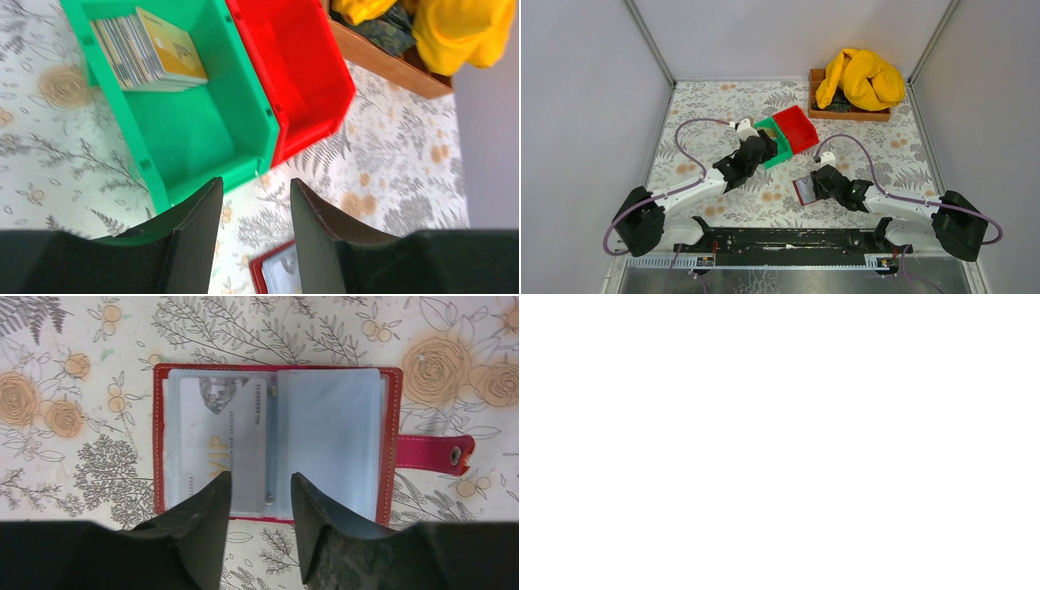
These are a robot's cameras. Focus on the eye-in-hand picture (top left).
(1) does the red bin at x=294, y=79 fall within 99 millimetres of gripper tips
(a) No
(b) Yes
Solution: a
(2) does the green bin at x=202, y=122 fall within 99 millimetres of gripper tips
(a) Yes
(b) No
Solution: b
